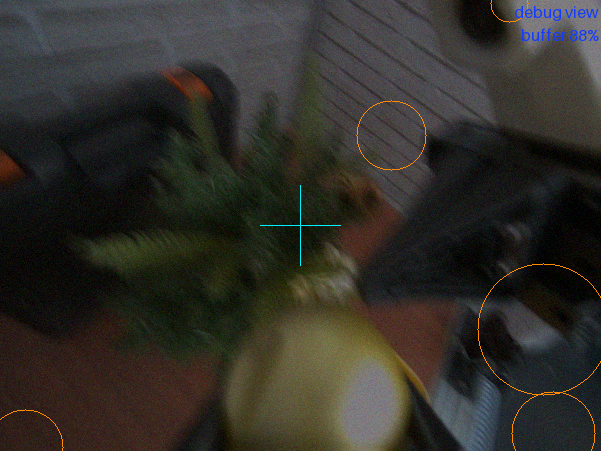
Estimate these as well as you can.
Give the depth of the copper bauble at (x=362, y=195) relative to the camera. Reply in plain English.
About 246 mm.

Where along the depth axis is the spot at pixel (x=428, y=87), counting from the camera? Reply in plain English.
Close to 618 mm.

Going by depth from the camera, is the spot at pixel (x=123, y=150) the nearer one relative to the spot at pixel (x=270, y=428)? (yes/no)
No

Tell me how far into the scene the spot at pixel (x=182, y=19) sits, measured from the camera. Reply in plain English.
Approximately 481 mm.

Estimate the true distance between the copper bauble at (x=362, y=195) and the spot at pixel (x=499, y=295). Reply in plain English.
Somewhere around 143 mm.

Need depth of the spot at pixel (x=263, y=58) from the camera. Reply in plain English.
Looks like 671 mm.

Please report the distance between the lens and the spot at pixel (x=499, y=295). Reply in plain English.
That's 124 mm.

